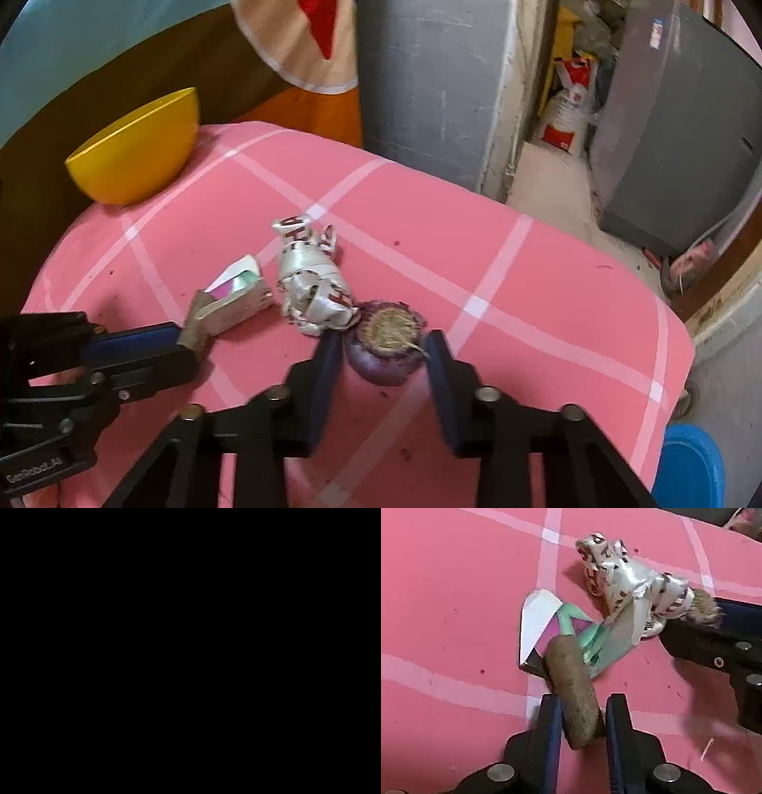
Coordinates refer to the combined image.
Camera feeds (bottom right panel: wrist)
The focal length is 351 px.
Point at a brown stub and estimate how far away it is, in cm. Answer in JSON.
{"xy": [571, 688], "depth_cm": 12.4}
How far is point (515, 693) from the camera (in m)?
0.126
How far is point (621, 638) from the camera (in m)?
0.136
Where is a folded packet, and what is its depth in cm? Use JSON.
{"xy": [554, 625], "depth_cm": 14.6}
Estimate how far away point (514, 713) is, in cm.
12.0
